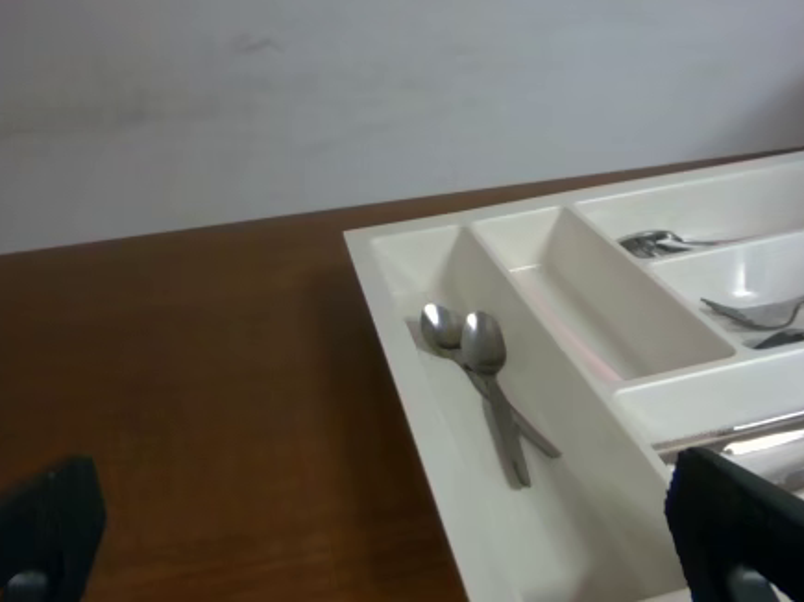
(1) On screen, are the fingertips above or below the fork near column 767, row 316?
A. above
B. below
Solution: B
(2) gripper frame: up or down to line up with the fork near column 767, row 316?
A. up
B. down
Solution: B
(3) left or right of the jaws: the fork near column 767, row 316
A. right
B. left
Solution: A
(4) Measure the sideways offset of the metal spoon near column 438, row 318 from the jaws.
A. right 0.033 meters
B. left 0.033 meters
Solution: A
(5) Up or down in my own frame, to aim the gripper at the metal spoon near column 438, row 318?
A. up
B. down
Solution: B
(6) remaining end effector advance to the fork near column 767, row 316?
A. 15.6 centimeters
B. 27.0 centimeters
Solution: B
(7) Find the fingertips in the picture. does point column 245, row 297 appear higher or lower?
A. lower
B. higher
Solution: B
